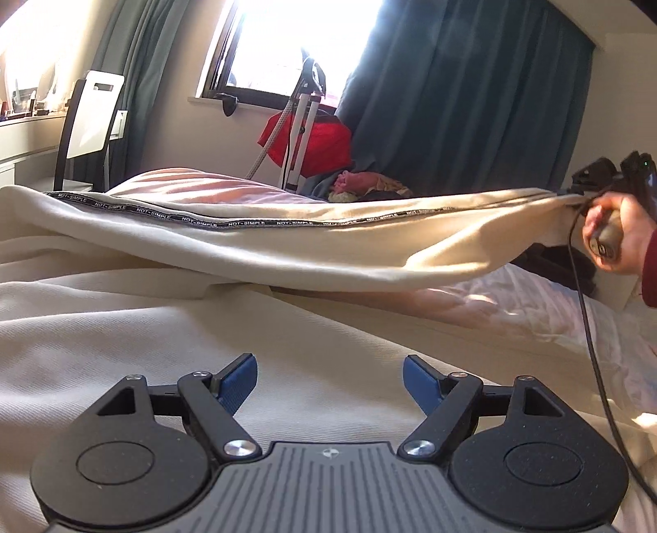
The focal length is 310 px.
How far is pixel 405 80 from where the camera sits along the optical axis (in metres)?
1.281

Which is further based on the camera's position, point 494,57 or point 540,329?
point 494,57

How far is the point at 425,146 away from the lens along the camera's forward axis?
1482 millimetres

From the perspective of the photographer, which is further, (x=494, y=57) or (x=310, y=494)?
(x=494, y=57)

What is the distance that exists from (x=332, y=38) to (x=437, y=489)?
1.903 m

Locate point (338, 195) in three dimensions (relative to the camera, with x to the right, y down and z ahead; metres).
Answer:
(0.034, -0.401, 1.345)

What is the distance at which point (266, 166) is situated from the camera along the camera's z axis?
59.16 inches

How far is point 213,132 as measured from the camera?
4.647 ft

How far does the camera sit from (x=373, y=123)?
1.384m

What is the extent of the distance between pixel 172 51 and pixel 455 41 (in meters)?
1.566

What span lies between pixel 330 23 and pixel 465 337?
180.6 cm

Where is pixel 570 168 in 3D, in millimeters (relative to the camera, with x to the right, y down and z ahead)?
(1604, -779, 1465)

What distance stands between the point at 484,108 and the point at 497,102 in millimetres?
108

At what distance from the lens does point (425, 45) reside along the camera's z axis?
1175 millimetres

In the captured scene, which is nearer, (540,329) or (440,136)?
(540,329)

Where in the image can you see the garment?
(329, 242)

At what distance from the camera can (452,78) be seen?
1.283m

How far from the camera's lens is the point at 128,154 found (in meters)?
1.332
